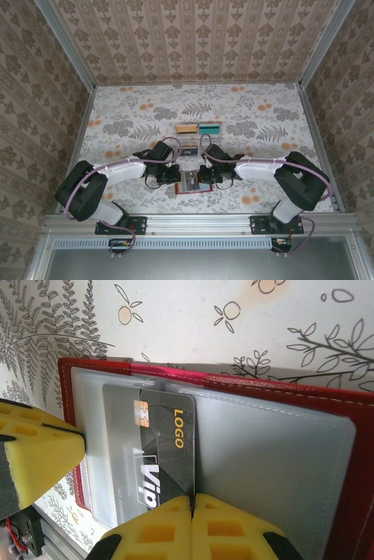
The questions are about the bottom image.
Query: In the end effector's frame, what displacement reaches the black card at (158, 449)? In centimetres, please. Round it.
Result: Left 1 centimeter, up 2 centimeters and forward 1 centimeter
